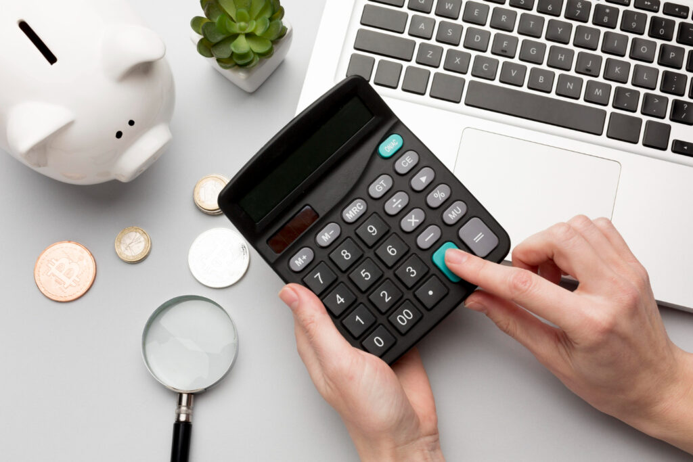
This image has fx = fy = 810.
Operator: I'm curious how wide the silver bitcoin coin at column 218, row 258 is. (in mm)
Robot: Around 39 mm across.
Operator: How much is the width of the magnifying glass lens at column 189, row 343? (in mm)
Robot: My estimate is 62 mm.
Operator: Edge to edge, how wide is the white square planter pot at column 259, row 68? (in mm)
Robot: Something like 51 mm.
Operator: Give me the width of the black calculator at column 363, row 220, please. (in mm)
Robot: roughly 114 mm
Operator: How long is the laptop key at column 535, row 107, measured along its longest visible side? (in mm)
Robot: 89 mm.
